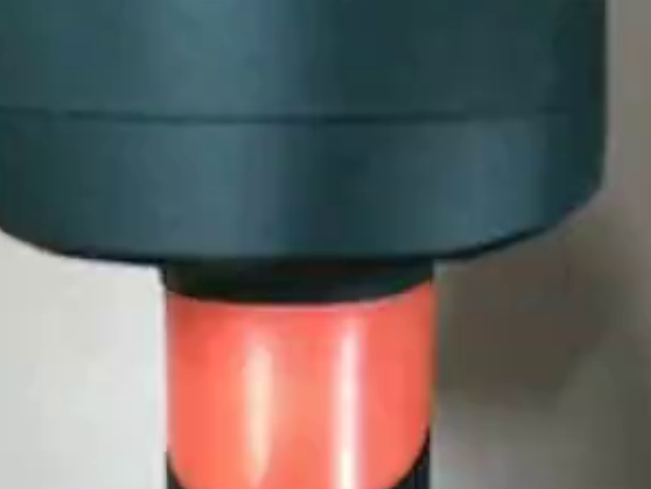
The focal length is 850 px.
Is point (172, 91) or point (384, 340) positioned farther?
point (384, 340)

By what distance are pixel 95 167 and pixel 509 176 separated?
0.038 metres

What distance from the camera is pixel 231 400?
0.096 metres

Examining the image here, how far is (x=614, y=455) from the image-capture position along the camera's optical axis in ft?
0.803

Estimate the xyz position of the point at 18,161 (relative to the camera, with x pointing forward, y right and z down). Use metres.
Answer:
(0.082, -0.029, -0.008)

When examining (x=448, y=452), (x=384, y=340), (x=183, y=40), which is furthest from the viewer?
(x=448, y=452)

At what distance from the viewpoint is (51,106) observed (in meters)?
0.078

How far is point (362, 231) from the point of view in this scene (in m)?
0.075

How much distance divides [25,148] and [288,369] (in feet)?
0.116

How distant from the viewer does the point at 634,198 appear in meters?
0.231

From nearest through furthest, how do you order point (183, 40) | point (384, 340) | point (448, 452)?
1. point (183, 40)
2. point (384, 340)
3. point (448, 452)

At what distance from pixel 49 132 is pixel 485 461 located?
0.201 m

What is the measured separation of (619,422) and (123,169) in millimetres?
205

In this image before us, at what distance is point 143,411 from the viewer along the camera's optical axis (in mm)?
266

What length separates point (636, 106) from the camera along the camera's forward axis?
0.741ft

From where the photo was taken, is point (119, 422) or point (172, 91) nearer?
point (172, 91)

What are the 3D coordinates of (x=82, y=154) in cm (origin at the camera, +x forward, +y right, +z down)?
(7.7, -2.2, -0.8)

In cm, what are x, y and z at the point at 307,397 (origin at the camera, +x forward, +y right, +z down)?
(9.5, -0.2, 1.7)

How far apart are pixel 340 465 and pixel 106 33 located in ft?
0.176

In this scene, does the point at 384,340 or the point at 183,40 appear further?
the point at 384,340

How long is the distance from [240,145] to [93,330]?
0.669 feet

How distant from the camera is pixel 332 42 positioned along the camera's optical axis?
0.071m

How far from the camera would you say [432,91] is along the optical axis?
0.074 m
